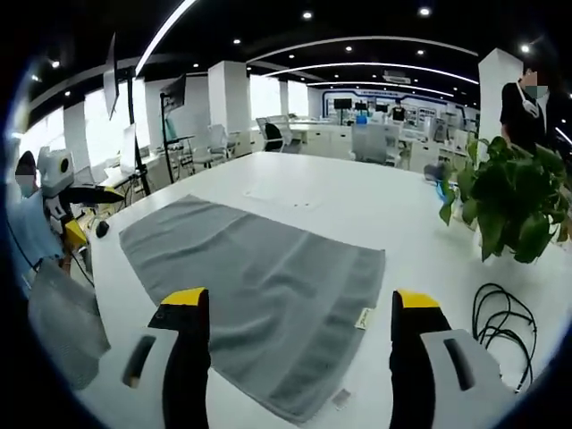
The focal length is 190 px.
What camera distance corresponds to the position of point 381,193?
23.81 inches

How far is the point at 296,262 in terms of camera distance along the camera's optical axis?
0.35 m

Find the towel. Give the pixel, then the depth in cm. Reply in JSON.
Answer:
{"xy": [256, 290], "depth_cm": 29.2}

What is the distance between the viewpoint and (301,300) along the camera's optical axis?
0.27 m

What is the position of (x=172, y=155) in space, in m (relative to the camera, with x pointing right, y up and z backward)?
(-1.562, 0.658, -1.982)

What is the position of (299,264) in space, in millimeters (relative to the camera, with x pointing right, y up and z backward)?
(10, -108, -343)

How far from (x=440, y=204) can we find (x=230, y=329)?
0.70 metres

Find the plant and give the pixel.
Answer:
(505, 202)

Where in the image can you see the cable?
(500,313)

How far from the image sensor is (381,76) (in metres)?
5.20

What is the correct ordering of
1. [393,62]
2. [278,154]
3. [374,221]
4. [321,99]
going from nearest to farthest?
[374,221]
[278,154]
[393,62]
[321,99]

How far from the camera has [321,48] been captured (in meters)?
3.81

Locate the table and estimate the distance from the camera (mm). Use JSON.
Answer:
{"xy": [357, 205], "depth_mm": 542}

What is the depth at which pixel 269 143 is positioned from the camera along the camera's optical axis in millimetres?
2557

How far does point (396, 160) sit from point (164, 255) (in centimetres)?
243.9

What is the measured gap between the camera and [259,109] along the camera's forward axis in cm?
550.4

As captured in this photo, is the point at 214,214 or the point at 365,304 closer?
the point at 365,304

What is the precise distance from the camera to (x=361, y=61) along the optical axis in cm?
415.3

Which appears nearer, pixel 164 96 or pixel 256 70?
pixel 164 96

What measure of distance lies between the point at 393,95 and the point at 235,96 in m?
5.54

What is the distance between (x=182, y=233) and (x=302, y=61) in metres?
6.46
